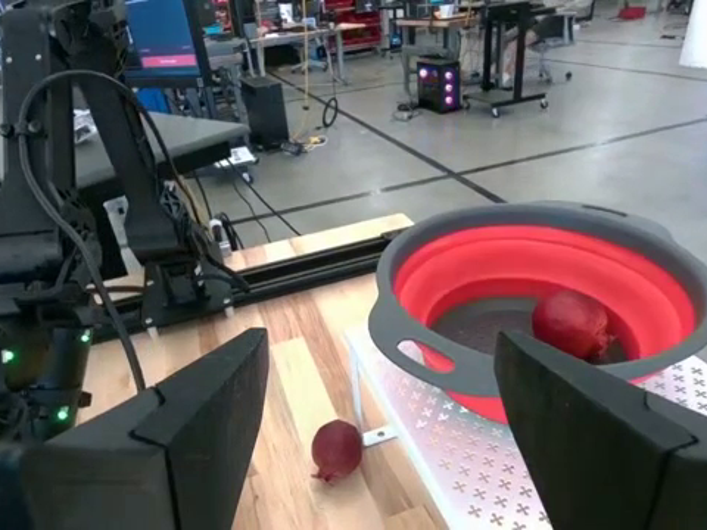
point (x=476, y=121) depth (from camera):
4.5 m.
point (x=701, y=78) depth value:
5.2 m.
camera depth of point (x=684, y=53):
5.4 m.
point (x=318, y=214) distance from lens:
3.0 m.
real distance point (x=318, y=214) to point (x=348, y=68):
3.9 m.
